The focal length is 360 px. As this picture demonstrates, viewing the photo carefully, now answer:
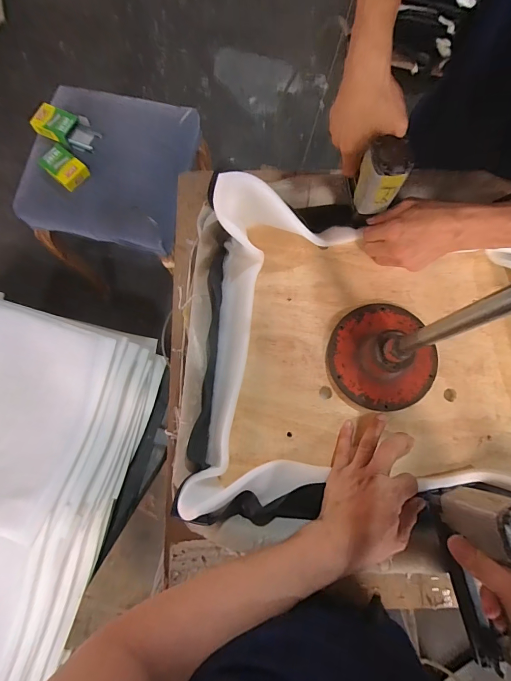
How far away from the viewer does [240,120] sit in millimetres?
1882

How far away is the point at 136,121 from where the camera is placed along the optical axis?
0.957m

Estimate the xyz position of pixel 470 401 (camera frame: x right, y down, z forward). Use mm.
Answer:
(293, 83, 485)

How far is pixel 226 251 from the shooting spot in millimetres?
514

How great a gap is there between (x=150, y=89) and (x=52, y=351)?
1.512 meters

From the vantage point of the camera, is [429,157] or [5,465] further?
[5,465]

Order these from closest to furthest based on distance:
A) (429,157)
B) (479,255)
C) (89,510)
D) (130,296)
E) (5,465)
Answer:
(479,255), (429,157), (5,465), (89,510), (130,296)

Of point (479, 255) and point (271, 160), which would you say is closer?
point (479, 255)

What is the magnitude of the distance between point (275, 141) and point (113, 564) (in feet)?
6.713

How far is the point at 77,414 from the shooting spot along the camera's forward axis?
1.086 metres

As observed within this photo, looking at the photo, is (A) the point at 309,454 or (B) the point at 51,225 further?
(B) the point at 51,225

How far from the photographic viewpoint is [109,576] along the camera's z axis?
1.163m

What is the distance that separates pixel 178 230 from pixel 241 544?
0.468m

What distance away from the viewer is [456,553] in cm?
35.3

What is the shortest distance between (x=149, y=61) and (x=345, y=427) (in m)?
2.216

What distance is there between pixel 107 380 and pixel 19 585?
0.575 meters

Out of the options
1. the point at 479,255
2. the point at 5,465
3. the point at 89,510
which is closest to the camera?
the point at 479,255

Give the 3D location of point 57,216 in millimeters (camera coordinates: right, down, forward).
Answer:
(-565, -353, 1015)

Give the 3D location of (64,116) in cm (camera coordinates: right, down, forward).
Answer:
(-51.9, -61.0, 96.9)

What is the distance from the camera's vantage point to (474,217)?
1.436 ft

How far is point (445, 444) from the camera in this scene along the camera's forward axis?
18.62 inches

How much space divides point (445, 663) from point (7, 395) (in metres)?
1.717

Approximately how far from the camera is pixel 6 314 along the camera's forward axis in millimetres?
1085
